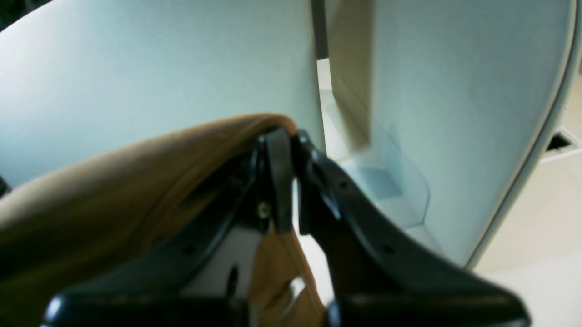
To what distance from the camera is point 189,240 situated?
6.1 cm

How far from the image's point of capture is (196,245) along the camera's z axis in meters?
0.059
